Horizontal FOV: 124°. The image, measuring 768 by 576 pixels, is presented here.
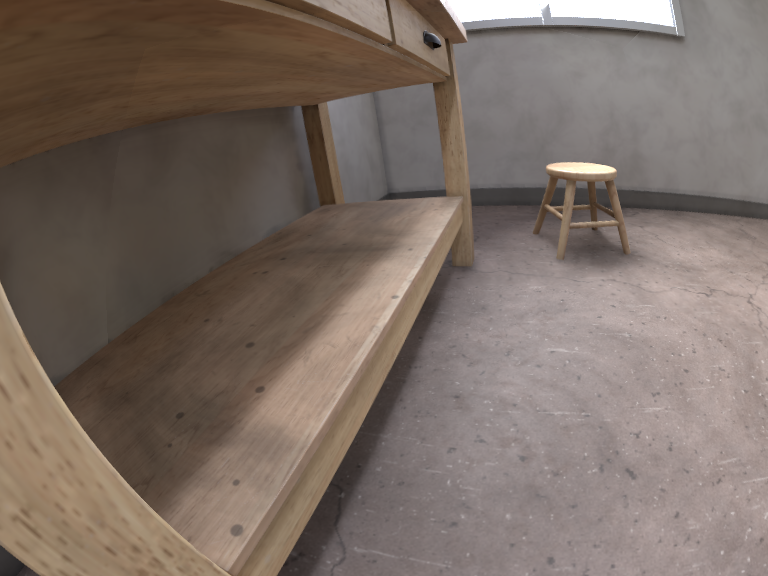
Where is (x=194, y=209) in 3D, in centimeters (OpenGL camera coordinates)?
(-48.0, 19.9, -79.2)

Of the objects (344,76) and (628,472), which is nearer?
(628,472)

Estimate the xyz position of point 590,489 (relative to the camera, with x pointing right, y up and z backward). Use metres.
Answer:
(0.309, -0.302, -0.407)

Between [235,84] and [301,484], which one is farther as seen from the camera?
[235,84]

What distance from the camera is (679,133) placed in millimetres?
1286

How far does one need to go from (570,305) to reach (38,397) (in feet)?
3.301

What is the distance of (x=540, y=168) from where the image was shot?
1.686 meters

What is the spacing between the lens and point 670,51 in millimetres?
1100

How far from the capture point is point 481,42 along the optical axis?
1.472 meters

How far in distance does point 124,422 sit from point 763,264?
6.248ft

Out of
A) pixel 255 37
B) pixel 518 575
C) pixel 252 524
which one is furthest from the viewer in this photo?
pixel 518 575

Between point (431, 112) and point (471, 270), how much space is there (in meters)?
1.073

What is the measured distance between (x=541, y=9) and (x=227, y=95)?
164.1 centimetres

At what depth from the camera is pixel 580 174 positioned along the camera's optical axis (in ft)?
3.319

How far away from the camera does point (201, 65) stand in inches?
12.37

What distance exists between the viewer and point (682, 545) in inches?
10.47

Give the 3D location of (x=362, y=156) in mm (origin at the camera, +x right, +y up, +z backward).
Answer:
(-109, 666, -1706)

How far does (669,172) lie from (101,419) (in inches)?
91.77

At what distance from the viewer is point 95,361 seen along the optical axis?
46.8 centimetres

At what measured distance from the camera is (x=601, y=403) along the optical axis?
0.551 metres

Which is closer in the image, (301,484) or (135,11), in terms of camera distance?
(135,11)

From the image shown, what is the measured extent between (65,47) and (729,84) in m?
2.448

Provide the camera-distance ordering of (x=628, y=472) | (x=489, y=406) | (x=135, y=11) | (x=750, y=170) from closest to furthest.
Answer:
(x=135, y=11) < (x=628, y=472) < (x=489, y=406) < (x=750, y=170)
